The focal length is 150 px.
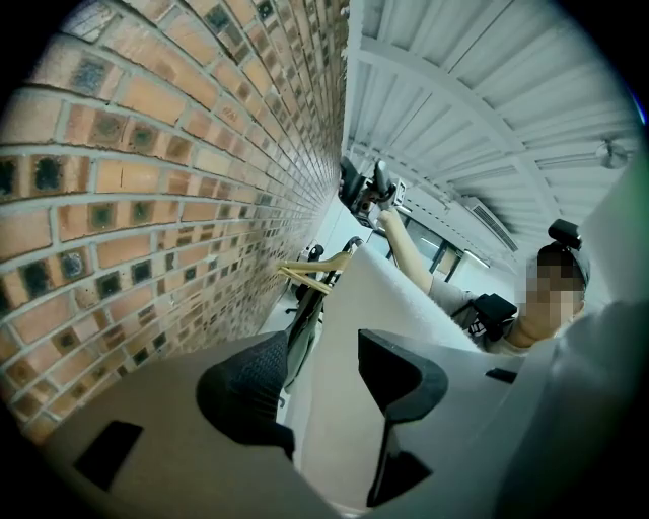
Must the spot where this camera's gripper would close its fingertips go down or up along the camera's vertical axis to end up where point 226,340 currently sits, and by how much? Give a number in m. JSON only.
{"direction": "down", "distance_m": 0.473}

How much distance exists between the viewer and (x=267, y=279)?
1.23m

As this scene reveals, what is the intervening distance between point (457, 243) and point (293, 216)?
17.429 feet

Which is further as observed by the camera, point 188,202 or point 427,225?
point 427,225

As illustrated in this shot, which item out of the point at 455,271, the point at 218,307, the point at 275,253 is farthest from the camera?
the point at 455,271

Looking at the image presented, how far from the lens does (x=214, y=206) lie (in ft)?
1.17

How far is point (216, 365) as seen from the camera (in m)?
0.05

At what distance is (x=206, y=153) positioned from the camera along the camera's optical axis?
9.77 inches

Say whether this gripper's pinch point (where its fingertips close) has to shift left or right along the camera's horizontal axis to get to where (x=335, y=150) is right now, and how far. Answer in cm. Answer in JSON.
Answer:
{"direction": "right", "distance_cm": 13.9}

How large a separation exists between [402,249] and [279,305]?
2242mm

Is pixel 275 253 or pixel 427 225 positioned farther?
pixel 427 225

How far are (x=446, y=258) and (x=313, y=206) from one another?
4.68m

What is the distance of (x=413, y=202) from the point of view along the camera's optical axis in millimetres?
3745

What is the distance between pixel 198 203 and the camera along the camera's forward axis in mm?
297

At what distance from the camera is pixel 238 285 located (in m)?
0.73

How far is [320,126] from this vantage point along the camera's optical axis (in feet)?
2.51

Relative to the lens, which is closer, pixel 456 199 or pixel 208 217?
pixel 208 217

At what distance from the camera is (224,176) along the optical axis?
1.118ft

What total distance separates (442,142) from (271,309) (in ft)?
9.73

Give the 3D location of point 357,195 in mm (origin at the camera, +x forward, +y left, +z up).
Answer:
(377, -94, 160)

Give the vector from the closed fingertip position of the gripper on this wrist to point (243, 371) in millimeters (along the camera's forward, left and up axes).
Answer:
(-59, 40, 5)

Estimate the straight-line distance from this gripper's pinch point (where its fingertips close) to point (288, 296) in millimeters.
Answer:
2651

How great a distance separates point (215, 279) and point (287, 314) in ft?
6.29

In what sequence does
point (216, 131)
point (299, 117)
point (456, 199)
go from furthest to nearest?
point (456, 199) > point (299, 117) > point (216, 131)

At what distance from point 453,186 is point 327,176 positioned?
6.568 feet

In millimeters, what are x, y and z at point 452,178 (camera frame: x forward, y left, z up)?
(1712, -1939, 1149)

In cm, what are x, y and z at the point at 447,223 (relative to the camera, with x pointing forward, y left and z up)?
(368.5, -367.8, 96.5)
